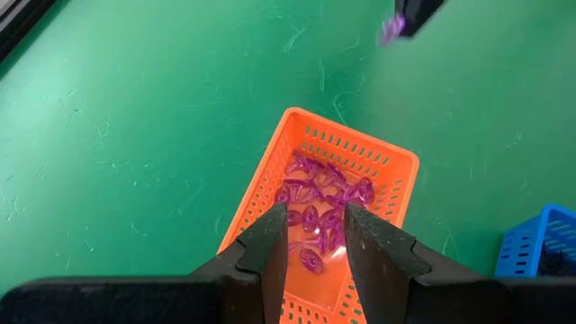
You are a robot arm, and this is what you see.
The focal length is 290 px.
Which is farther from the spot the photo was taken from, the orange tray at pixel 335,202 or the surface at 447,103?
Looks like the surface at 447,103.
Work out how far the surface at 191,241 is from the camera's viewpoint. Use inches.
That's 10.2 in.
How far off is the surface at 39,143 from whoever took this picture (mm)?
Close to 281 mm.
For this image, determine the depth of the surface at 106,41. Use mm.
Estimated at 318 mm.
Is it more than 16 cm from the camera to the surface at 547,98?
yes
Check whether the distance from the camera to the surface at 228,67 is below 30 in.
yes
